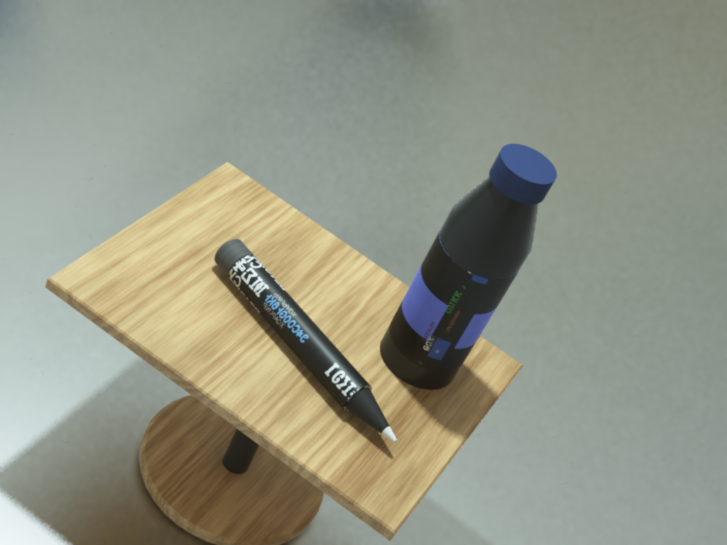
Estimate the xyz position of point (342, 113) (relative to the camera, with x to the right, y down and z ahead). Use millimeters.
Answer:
(-18, -139, 1087)

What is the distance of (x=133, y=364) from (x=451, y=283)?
0.254m

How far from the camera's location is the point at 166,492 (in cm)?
71.2

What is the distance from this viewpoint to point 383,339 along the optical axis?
26.73 inches

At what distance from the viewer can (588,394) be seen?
0.928 m

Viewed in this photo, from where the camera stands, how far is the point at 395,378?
66.7 cm

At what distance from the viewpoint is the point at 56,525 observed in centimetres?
67.9

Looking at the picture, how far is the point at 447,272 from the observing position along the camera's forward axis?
0.623m

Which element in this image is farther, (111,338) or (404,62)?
(404,62)

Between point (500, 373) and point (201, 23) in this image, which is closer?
point (500, 373)

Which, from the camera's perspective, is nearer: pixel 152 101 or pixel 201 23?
pixel 152 101

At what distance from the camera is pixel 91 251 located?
2.145ft

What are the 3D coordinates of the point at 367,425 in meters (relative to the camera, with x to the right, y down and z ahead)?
(0.002, 0.078, 0.634)

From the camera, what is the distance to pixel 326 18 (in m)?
1.201

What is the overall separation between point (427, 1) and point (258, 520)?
0.737 meters

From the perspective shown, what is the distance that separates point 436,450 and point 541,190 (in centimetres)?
14.6

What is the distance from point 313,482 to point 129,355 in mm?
231
